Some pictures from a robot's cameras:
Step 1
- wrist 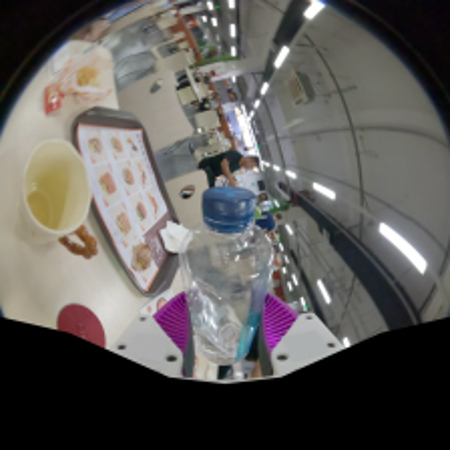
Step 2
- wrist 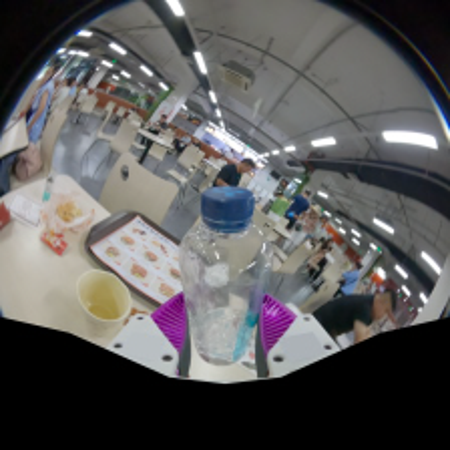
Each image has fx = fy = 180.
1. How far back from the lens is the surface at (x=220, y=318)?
10 centimetres
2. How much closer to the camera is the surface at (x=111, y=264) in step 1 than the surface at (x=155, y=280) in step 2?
16 centimetres
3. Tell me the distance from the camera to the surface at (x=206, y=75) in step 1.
345 centimetres
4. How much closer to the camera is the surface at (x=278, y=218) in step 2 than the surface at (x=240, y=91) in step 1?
362 centimetres
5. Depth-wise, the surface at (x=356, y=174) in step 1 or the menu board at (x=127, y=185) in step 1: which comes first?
the menu board at (x=127, y=185) in step 1
